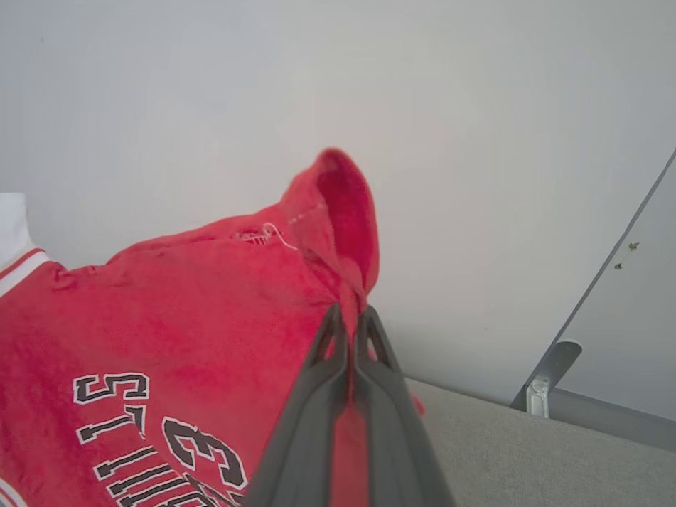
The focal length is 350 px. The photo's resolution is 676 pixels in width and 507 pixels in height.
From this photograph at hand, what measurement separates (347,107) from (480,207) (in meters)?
0.20

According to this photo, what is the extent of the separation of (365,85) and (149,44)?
26.9 cm

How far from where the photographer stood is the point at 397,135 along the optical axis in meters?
0.39

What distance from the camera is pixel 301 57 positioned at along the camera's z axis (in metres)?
0.37

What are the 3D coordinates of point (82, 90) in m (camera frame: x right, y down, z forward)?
(-0.355, -0.227, 0.485)

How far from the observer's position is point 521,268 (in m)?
0.46

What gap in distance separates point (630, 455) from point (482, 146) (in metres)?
0.39

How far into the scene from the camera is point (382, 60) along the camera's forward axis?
1.125 feet

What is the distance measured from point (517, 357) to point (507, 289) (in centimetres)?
16.5

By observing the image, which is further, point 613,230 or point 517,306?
point 517,306

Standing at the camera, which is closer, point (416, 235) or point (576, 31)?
point (576, 31)

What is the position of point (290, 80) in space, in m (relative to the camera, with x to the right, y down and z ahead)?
(-0.052, -0.193, 0.391)

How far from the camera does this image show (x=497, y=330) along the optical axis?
0.55m

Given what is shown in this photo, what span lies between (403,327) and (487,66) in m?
0.43

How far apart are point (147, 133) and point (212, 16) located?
203 millimetres

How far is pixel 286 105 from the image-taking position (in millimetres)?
413

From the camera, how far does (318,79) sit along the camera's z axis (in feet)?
1.25

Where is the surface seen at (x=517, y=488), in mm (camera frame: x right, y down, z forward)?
(187, 246, 353)

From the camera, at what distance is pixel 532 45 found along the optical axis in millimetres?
292

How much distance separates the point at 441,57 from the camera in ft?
1.06

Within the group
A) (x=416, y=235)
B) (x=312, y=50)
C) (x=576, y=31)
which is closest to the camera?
(x=576, y=31)

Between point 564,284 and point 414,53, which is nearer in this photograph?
point 414,53

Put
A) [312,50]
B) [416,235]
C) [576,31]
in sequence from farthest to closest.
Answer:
[416,235], [312,50], [576,31]
